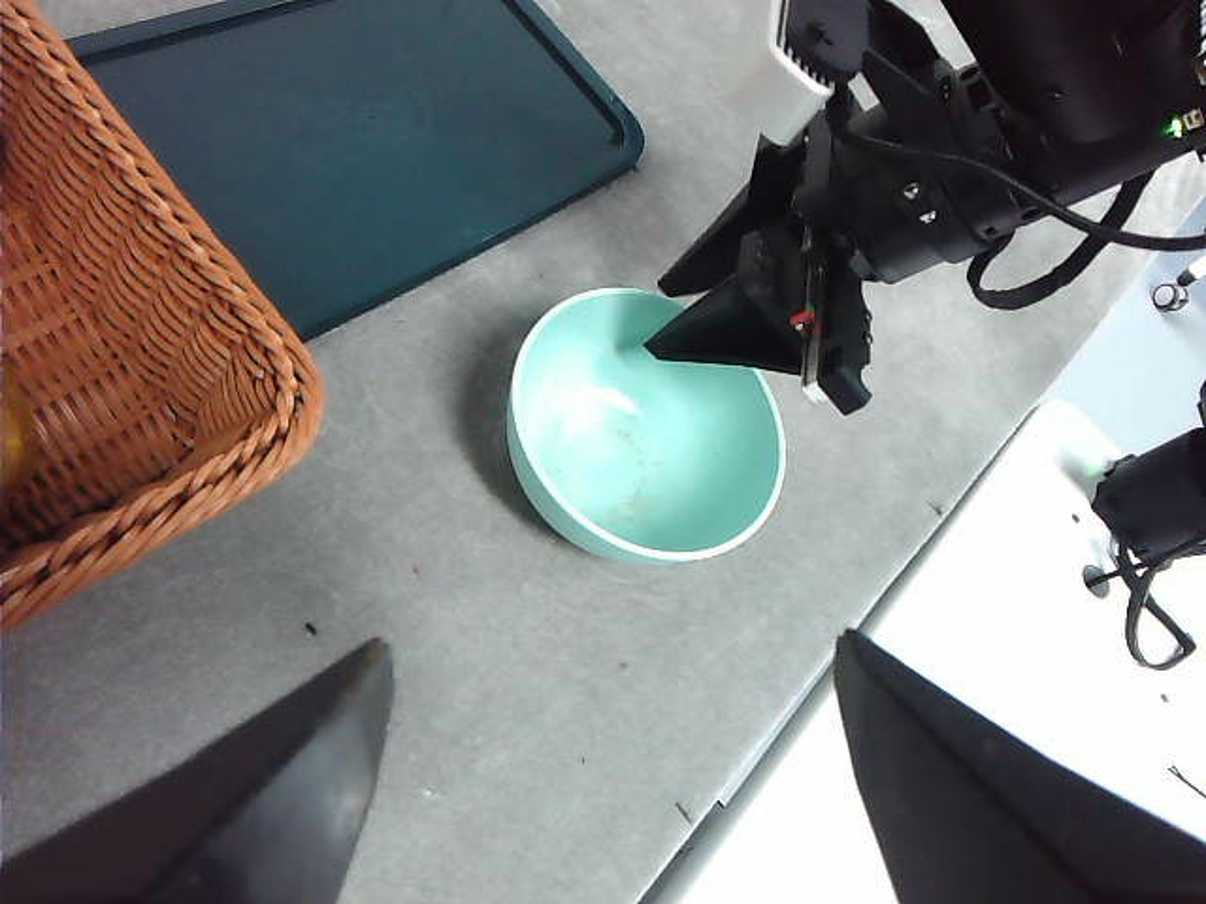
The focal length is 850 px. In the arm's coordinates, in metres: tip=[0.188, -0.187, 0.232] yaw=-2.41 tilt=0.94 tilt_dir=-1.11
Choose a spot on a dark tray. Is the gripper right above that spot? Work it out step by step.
Dark tray: at (342, 142)
Where the gripper would land: (409, 833)
Error right in the image: about -0.069 m
Error up in the image: about 0.289 m
Image right, in the arm's axes = (cos(yaw), sin(yaw)) = (cos(-2.41), sin(-2.41)) = (-0.744, -0.668)
Image up, in the arm's axes = (-sin(yaw), cos(yaw)) = (0.668, -0.744)
Move = error right * image right + error up * image up = -0.069 * (-0.744, -0.668) + 0.289 * (0.668, -0.744) = (0.244, -0.169) m
New position = tip + move = (0.188, -0.187) + (0.244, -0.169) = (0.432, -0.356) m
Distance to move = sqrt(0.244^2 + (-0.169)^2) = 0.297 m
Lined up (within 0.02 m)? 0.297 >= 0.02, so no
